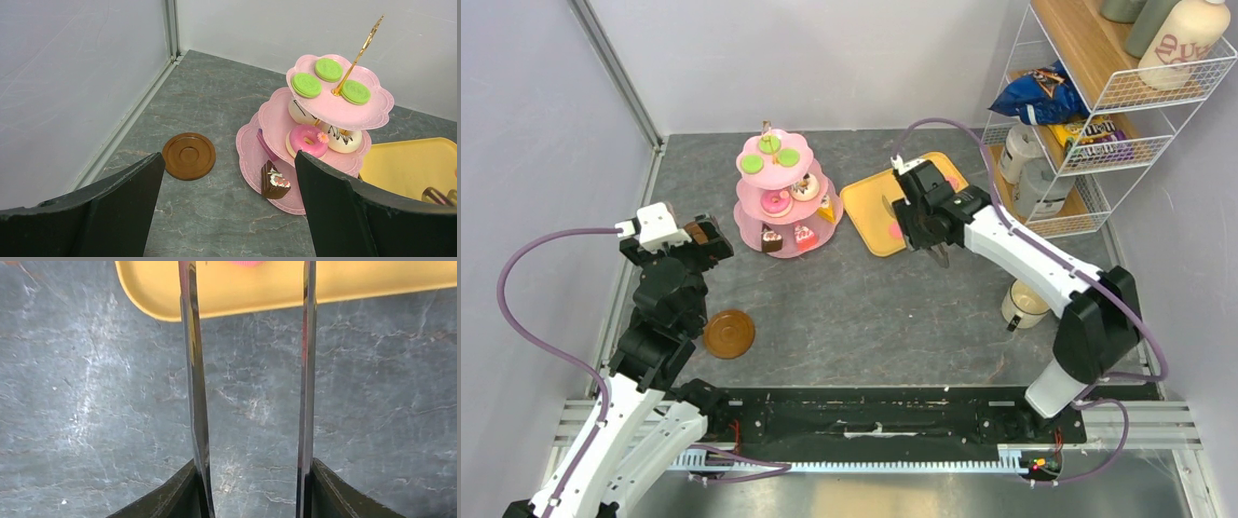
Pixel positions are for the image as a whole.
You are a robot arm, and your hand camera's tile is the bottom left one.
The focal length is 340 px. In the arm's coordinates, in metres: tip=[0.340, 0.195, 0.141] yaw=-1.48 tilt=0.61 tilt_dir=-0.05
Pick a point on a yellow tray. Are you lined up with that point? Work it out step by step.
Yellow tray: at (322, 289)
Where the gripper would land, going straight down: (240, 402)
Error right in the image ~ 0.061 m
Error up in the image ~ 0.085 m
Image right, in the arm's axes = (cos(yaw), sin(yaw)) = (cos(-1.48), sin(-1.48)) = (0.091, -0.996)
Image up, in the arm's axes = (-sin(yaw), cos(yaw)) = (0.996, 0.091)
Move = error right * image right + error up * image up = 0.061 * (0.091, -0.996) + 0.085 * (0.996, 0.091) = (0.090, -0.053) m
Target = tip + move = (0.340, 0.195) + (0.090, -0.053) = (0.430, 0.142) m
Length of the move = sqrt(0.090**2 + (-0.053)**2) = 0.104 m
Lined up (within 0.02 m)? 0.104 >= 0.02, so no
